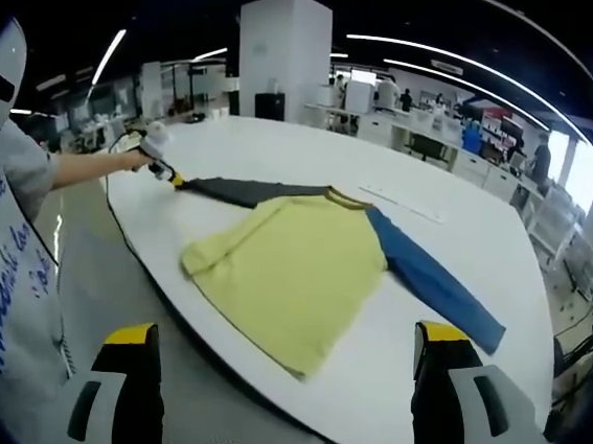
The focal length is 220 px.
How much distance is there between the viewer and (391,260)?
0.383 m

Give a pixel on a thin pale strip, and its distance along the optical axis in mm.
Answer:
(401, 204), 592 mm

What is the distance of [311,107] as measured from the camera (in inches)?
108.00

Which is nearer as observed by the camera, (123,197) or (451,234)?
(451,234)

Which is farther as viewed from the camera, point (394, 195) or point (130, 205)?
point (394, 195)

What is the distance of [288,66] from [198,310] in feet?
10.076

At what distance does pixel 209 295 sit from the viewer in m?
0.311

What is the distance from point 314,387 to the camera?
0.701 ft

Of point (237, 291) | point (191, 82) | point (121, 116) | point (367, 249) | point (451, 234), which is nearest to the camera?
point (237, 291)

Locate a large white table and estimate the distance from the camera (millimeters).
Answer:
(301, 152), 882 millimeters

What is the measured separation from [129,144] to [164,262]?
3.679ft

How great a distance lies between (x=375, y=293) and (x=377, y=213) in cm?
24.4

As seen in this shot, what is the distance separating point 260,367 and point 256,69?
3476mm

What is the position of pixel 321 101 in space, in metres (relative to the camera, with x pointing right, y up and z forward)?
(0.336, 1.553, 2.551)

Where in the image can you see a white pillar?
(283, 56)

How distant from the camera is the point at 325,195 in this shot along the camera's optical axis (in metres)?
0.583

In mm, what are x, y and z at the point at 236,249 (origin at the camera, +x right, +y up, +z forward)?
(-110, -50, 397)

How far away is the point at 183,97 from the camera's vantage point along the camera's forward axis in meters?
5.193

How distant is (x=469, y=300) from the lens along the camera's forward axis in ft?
1.032

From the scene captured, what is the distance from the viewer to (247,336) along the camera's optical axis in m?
0.264
